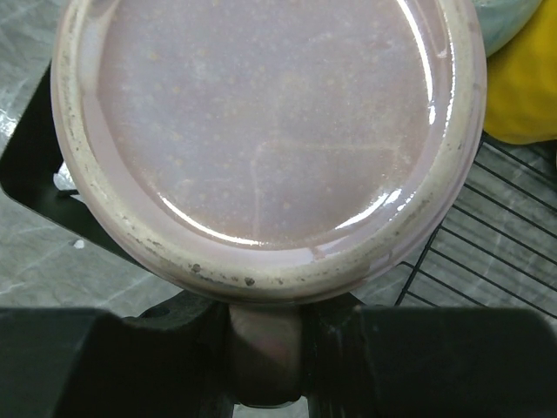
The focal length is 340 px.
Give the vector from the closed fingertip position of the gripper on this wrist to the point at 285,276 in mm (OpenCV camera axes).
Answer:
(5, -5, -81)

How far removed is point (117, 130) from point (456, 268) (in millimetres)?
252

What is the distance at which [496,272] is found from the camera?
0.257 m

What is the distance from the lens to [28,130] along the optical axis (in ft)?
0.608

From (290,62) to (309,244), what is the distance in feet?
0.124

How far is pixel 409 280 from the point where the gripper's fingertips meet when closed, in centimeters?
14.1

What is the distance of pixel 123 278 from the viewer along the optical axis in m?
0.250

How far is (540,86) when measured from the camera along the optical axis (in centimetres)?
17.8

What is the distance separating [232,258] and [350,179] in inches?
1.14

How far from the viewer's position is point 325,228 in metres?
0.070

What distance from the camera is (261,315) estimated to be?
2.68 inches

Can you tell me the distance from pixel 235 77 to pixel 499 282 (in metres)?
0.270

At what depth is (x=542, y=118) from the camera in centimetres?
19.3

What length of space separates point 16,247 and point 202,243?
0.248 m

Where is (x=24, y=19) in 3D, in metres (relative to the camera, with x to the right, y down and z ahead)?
(-0.182, -0.131, 0.237)

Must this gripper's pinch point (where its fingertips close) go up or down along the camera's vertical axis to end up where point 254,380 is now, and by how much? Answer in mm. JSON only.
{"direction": "down", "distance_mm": 21}

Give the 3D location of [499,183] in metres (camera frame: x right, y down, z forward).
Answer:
(0.163, -0.018, 0.256)

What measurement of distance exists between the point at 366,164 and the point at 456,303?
229mm

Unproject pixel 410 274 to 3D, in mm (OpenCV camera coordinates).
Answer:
(91, 49, 248)

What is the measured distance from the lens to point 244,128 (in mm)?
71

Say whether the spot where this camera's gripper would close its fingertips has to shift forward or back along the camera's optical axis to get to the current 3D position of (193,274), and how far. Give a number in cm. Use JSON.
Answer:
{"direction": "back", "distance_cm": 8.0}

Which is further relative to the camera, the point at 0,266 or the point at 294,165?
the point at 0,266

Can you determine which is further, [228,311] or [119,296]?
[119,296]

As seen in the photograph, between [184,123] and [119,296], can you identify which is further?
[119,296]

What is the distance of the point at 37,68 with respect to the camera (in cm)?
23.9
